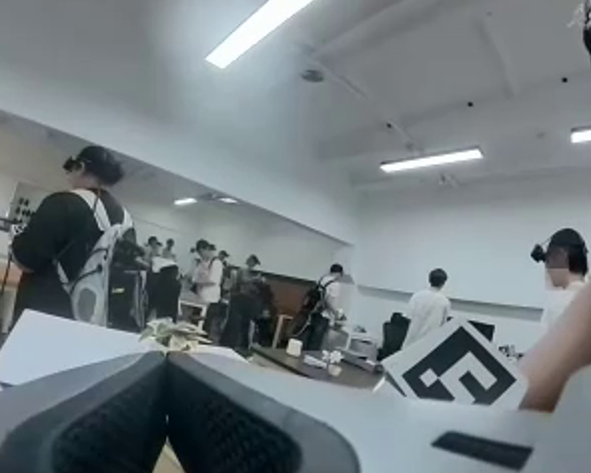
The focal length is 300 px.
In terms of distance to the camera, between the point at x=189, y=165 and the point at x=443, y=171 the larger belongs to the point at x=443, y=171.
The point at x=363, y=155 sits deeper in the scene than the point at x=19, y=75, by 3.06 m.
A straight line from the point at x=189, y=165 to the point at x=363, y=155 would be 2.83 m long.
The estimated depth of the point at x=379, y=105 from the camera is 3.87 m.
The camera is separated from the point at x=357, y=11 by 2.58 m.
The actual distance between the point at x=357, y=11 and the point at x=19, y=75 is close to 3.48 m.
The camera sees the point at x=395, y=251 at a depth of 5.43 m.
